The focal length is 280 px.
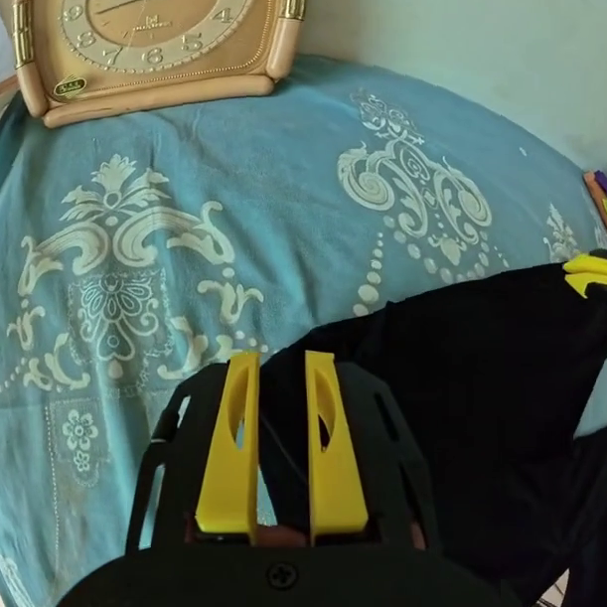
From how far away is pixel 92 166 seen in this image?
371mm

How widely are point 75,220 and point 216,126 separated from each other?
279 mm

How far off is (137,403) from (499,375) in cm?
52.6

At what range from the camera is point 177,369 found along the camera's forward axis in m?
0.303

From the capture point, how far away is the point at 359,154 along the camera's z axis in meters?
0.479

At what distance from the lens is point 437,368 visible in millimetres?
352

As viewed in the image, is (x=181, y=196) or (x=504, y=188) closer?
(x=181, y=196)

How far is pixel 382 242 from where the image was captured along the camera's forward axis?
16.68 inches

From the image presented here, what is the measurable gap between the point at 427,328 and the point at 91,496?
0.492 metres

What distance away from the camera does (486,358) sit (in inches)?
15.12

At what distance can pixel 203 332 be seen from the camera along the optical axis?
32.3cm

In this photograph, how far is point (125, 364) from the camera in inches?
11.25

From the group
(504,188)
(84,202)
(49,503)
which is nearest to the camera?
(49,503)

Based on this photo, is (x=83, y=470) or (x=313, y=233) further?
(x=313, y=233)

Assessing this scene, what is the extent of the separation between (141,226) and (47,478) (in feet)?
1.214

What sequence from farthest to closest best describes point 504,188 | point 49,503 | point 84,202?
1. point 504,188
2. point 84,202
3. point 49,503

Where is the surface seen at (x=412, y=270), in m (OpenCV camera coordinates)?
(0.167, -0.055, 0.420)

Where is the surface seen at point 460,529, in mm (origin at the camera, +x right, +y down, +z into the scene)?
(243, 310, 282)

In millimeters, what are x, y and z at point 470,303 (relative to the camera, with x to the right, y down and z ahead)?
(262, -10, 402)

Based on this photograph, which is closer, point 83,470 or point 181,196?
point 83,470

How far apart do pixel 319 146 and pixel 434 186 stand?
8.92 inches

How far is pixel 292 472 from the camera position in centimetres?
26.7

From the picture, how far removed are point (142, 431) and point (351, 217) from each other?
0.412 m
